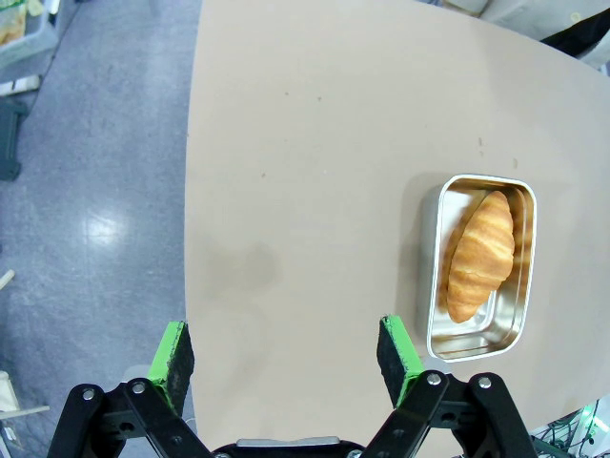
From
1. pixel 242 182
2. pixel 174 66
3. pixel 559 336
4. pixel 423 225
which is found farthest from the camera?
pixel 174 66

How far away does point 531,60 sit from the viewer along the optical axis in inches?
13.42

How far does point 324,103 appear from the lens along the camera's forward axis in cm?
32.6

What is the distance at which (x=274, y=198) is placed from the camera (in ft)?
1.082

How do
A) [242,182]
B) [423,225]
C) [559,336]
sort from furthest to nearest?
[559,336]
[423,225]
[242,182]

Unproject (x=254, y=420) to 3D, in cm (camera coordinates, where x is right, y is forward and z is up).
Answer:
(-4.8, 35.2, -20.8)

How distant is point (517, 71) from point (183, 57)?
1.114 meters

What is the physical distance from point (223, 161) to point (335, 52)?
16.1 centimetres

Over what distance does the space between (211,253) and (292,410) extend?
19.7 centimetres

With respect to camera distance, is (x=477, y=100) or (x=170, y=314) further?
(x=170, y=314)

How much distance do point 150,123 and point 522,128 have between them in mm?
1143

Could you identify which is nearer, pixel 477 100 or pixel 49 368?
pixel 477 100

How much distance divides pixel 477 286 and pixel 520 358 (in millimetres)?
177

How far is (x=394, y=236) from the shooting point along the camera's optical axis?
345 millimetres

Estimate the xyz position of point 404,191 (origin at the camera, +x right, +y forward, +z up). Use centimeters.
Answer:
(11.0, 34.2, 4.6)

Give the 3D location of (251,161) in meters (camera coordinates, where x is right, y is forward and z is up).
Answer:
(-0.045, 0.324, 0.071)

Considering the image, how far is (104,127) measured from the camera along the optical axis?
1.098 meters

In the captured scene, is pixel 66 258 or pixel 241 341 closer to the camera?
pixel 241 341

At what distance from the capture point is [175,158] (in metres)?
1.140

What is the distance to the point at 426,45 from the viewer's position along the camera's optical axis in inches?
12.93

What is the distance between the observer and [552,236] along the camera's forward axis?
365 millimetres

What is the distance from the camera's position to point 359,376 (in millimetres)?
358

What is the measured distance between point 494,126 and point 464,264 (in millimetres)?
169
